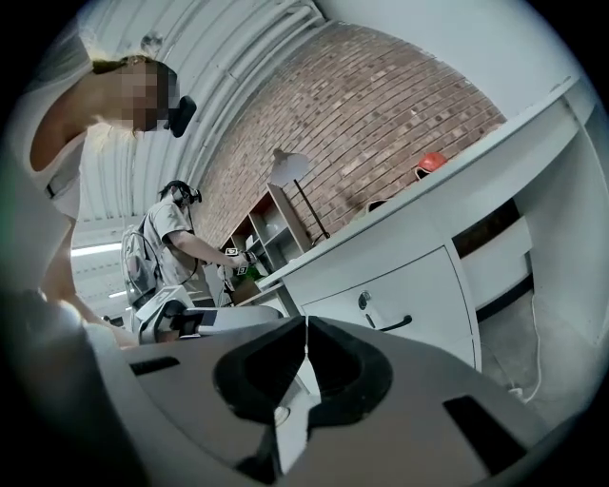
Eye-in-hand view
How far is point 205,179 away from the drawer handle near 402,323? 235.7 cm
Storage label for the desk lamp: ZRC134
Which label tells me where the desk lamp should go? ZRC134
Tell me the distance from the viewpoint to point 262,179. I'd estimate 106.2 cm.
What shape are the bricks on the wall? The bricks are rectangular.
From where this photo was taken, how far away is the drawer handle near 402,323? 19.5 cm or so.
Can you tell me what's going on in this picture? A tilted fisheye view past a black-tipped gripper shows a room with a white desk, a brick wall and two people wearing headgear, one of them reaching toward some shelves.
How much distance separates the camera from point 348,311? 26.1 cm or so.
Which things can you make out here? I can see a gripper, a white desk with a drawer, a lamp, a shelf unit, a brick wall, a backpack and two people.
